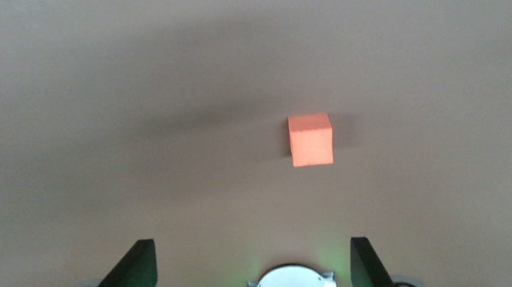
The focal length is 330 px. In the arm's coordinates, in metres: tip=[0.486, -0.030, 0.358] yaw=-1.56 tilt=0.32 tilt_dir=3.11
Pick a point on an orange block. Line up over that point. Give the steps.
Orange block: pixel (308, 139)
Where the gripper would land: (268, 58)
Offset right in the picture ≈ 0.059 m
Offset up in the picture ≈ -0.108 m
Picture right, in the arm's axes = (cos(yaw), sin(yaw)) = (cos(-1.56), sin(-1.56)) = (0.011, -1.000)
Picture up, in the arm's axes = (-sin(yaw), cos(yaw)) = (1.000, 0.011)
Move = offset right · picture right + offset up · picture up = 0.059 · (0.011, -1.000) + (-0.108) · (1.000, 0.011) = (-0.107, -0.060) m
New position = tip + move = (0.486, -0.030) + (-0.107, -0.060) = (0.379, -0.090) m
Distance to move = √((-0.107)² + (-0.060)²) = 0.123 m
Already lined up (within 0.02 m)? 0.123 ≥ 0.02, so no
